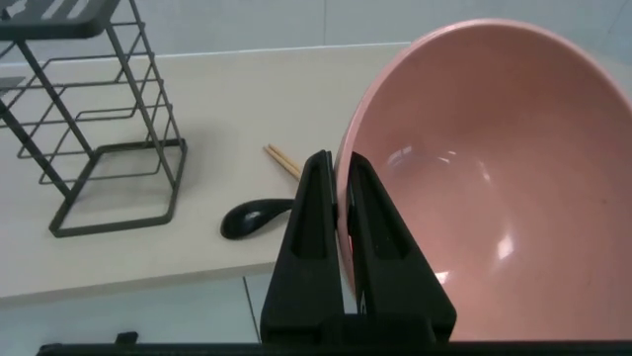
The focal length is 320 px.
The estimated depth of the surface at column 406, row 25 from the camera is 31.3 in.
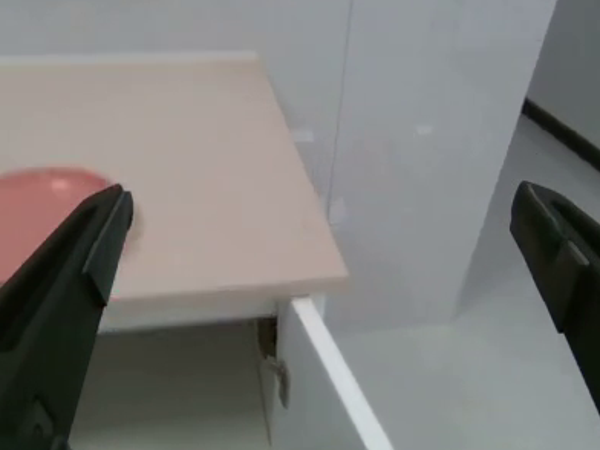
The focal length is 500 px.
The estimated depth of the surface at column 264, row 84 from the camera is 29.7 in.
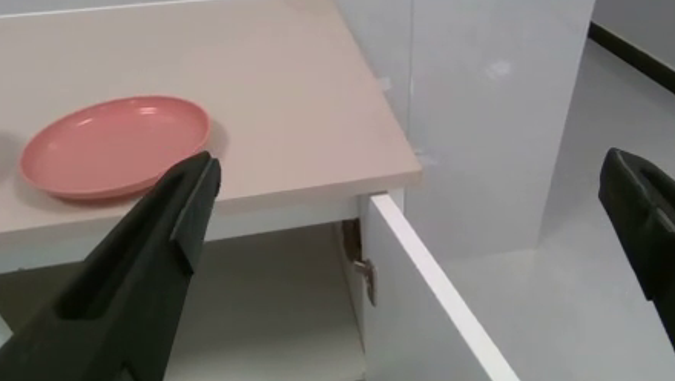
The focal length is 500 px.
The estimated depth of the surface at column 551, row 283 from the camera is 49.1 in.
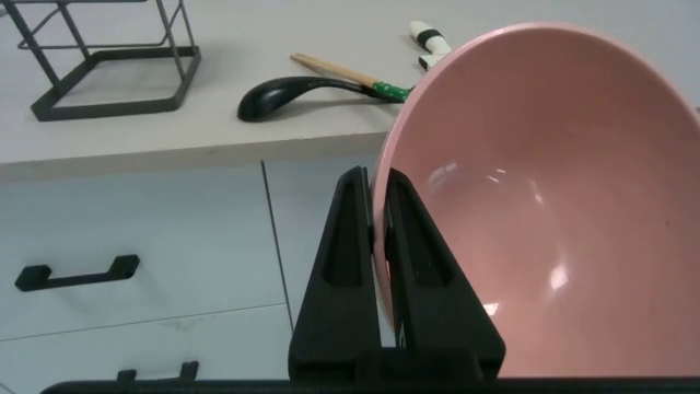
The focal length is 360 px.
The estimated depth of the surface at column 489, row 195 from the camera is 6.6 in.
